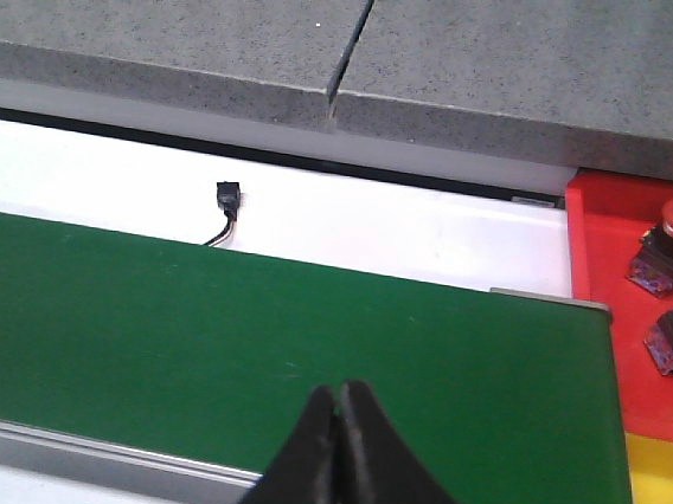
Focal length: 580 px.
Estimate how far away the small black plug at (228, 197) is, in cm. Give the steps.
Physical size: about 3.4 cm
Edge pixels: (228, 182), (228, 218)
Apparent size = 218 - 182 = 36 px
Depth = focal length * physical size / apparent size = 580 * 3.4 / 36 = 54.8 cm
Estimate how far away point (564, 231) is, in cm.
51.7
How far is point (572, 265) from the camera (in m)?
0.448
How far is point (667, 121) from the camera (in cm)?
46.9
